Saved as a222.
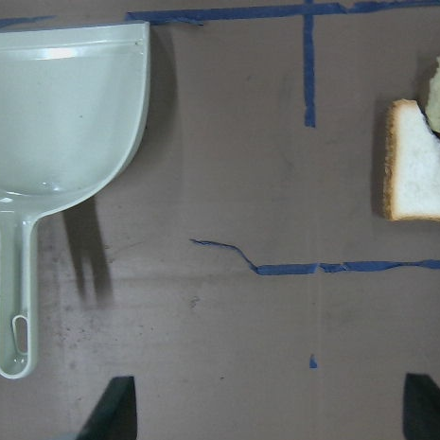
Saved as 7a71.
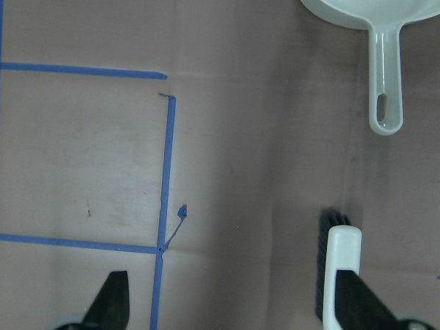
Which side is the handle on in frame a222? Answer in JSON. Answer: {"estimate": "left"}
